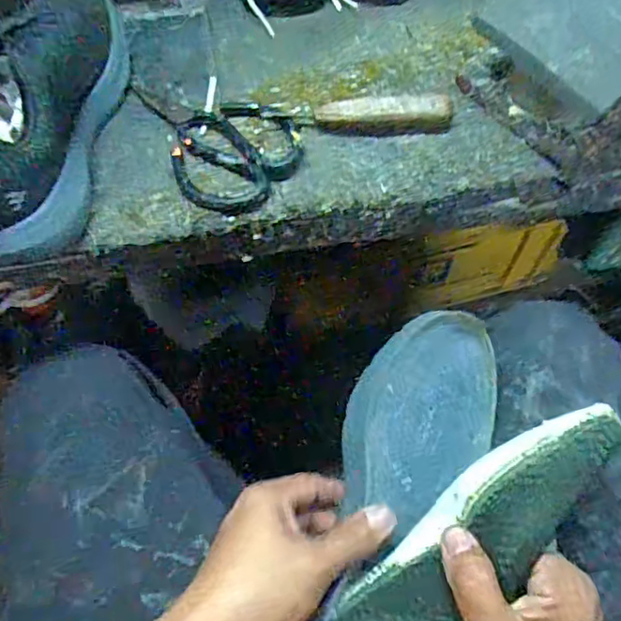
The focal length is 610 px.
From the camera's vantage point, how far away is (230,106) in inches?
20.21

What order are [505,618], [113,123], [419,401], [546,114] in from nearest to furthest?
1. [505,618]
2. [419,401]
3. [546,114]
4. [113,123]

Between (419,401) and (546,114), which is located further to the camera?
(546,114)

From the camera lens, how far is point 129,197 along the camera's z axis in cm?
48.6

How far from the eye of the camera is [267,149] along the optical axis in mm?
485

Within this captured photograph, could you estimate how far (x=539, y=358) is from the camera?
1.514ft

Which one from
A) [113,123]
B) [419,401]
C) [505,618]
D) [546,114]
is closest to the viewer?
[505,618]

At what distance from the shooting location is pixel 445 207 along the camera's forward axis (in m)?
0.47

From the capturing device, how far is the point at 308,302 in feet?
1.57

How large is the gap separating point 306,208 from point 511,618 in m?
0.30

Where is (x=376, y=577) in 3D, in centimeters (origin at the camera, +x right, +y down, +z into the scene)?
(3.9, 15.7, 36.2)

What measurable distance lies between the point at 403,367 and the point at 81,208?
272 mm

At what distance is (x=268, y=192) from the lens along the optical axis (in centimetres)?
47.4

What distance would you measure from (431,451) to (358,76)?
31.3 cm

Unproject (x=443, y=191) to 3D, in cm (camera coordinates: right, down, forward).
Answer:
(10.3, -9.2, 47.2)

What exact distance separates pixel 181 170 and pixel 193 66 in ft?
0.40

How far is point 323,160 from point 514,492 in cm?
28.2

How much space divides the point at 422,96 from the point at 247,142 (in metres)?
0.14

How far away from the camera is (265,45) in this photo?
55.0 centimetres

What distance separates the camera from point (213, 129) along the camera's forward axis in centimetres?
50.3

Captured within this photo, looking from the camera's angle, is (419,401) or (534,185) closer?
(419,401)

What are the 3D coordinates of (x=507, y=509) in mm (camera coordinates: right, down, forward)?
(107, 108, 331)

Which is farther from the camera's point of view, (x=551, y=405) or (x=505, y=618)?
(x=551, y=405)
